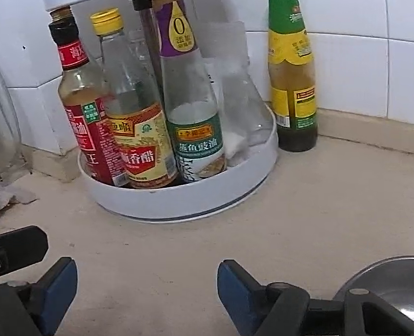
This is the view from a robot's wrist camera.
In the actual world, the green-labelled bottle seen at (291, 62) is how far from point (209, 31)?
1: 0.251 m
2: 0.515 m
3: 0.060 m
4: 0.123 m
4
In three-dimensional space, how far apart are point (286, 239) and point (126, 235)?
1: 0.058 m
2: 0.197 m
3: 0.087 m
4: 0.131 m
2
Let me know the depth of point (209, 31).
1: 1.100 m
2: 0.688 m
3: 0.430 m
3
How much further from the lens than point (380, 265) is point (126, 235)?
1: 0.256 m
2: 0.151 m
1
in the picture how much farther away the green-labelled bottle seen at (291, 62) is than point (181, 81)
1: 0.035 m
2: 0.085 m
3: 0.055 m
2
Checking: how far is point (24, 92) from point (181, 81)?
1: 0.309 m
2: 0.480 m
3: 0.128 m
4: 0.199 m
1
Along the viewing direction, how far away is point (223, 116)?
1: 0.487 m
2: 0.314 m
3: 0.758 m
1
Depth reading at point (24, 92)?
1: 0.541 m
2: 0.319 m
3: 0.188 m
1
